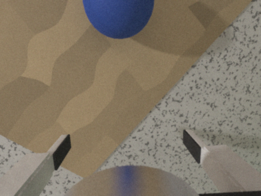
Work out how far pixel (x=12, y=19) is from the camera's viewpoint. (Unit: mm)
Roughly 172 millimetres from the viewpoint.
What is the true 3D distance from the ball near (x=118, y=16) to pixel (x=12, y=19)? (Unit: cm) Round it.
My estimate is 12 centimetres.
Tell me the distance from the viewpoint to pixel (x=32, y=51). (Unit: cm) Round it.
That's 19 centimetres.
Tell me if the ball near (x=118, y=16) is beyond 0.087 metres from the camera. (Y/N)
Y
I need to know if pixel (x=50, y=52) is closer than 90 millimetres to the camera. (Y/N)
N
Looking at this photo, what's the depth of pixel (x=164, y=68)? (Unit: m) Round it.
Somewhere near 0.22 metres.
